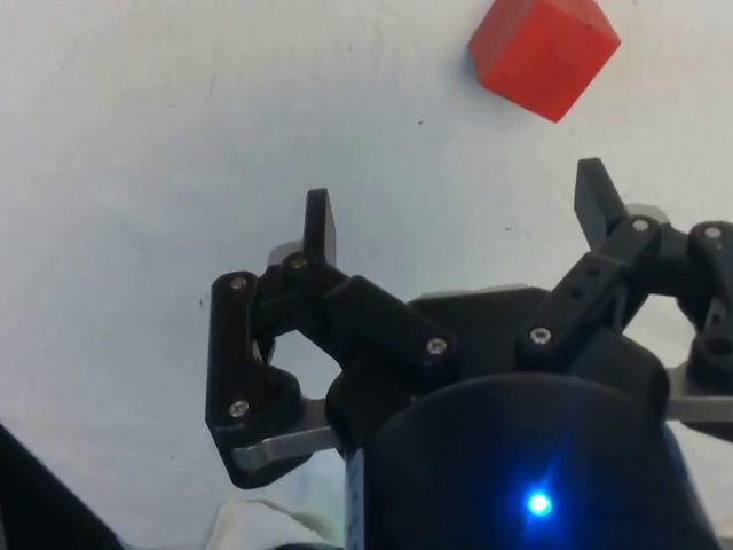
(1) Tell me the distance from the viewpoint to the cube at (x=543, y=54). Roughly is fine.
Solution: I'd estimate 332 millimetres.
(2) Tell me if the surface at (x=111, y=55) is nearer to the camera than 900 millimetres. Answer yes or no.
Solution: Yes.
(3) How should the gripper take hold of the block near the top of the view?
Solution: The gripper should align its fingers with two opposite faces of the block and close gently until the hold is secure.
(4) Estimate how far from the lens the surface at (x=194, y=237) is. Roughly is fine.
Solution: 474 millimetres, roughly.
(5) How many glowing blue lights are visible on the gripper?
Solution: One glowing blue light is visible on the gripper.
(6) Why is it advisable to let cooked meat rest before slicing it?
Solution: Letting cooked meat rest helps it retain its juices when it is sliced.
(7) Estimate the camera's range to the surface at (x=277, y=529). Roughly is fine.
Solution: I'd say 721 millimetres.
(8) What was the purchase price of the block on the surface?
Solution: The purchase price of the block cannot be determined from the photo.
